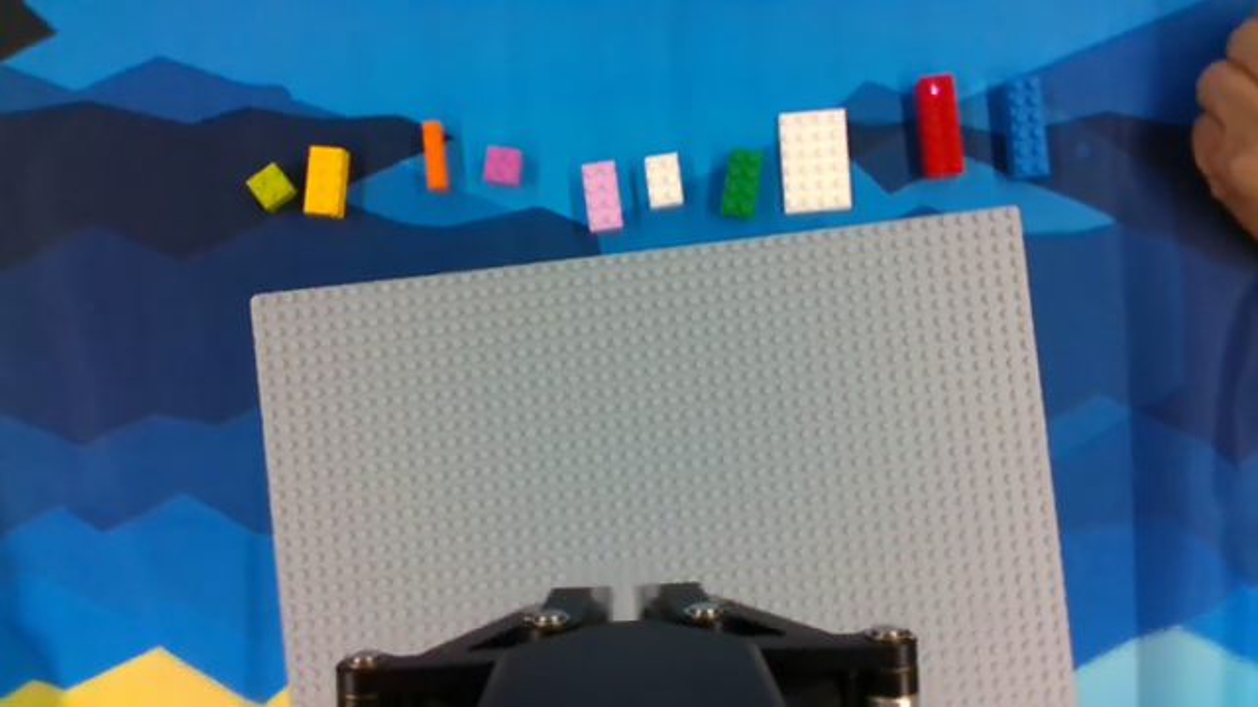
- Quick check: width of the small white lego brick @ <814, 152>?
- 2.6 centimetres
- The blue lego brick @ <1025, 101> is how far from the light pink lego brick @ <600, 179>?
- 17.5 centimetres
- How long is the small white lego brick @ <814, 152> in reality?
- 4.0 centimetres
